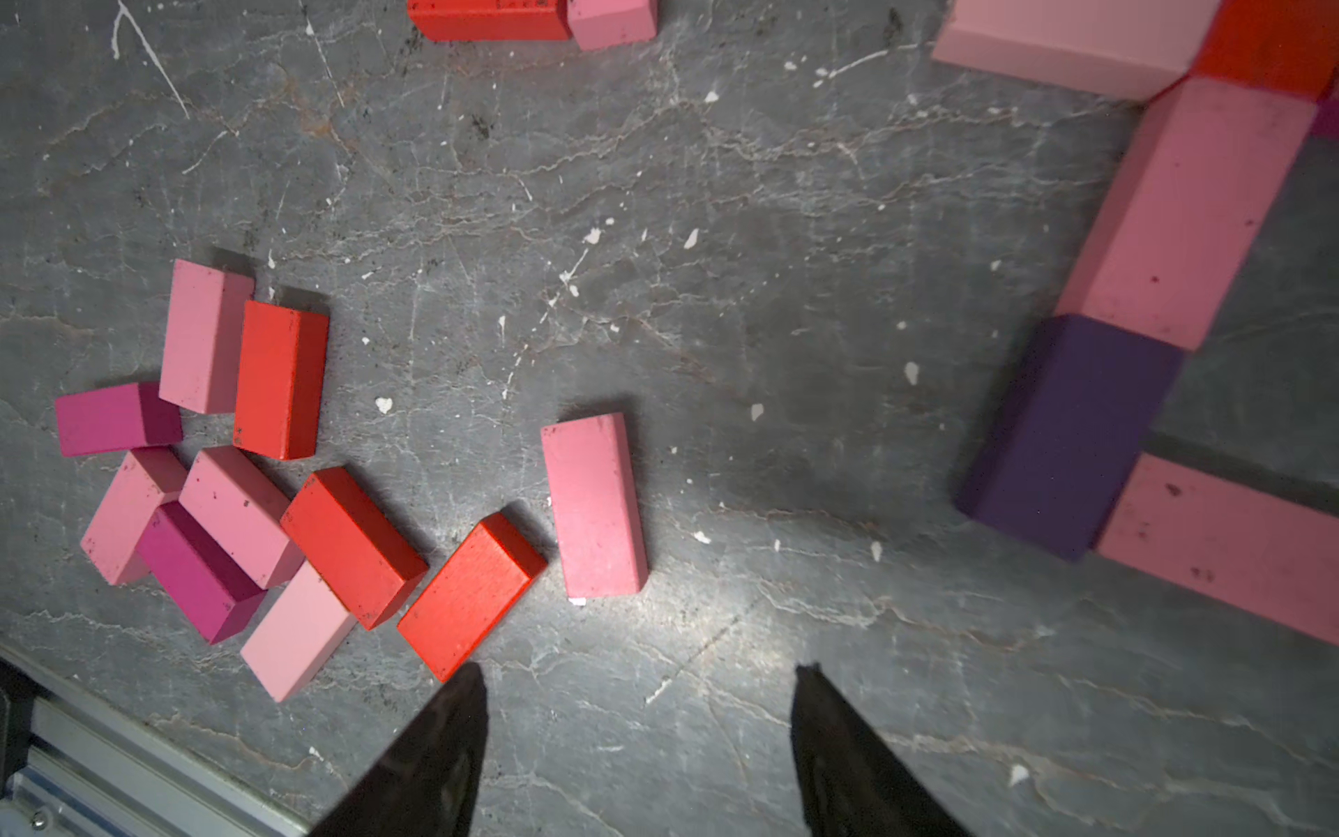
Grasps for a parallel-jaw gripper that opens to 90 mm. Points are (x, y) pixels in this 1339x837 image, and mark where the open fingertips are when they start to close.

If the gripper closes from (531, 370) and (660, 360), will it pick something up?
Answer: No

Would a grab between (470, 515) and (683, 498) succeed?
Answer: No

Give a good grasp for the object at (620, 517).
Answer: [[539, 508], [666, 494]]

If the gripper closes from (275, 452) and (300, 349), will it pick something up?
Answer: No

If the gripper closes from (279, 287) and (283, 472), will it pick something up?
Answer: Yes

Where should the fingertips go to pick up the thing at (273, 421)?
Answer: [[291, 474], [295, 286]]

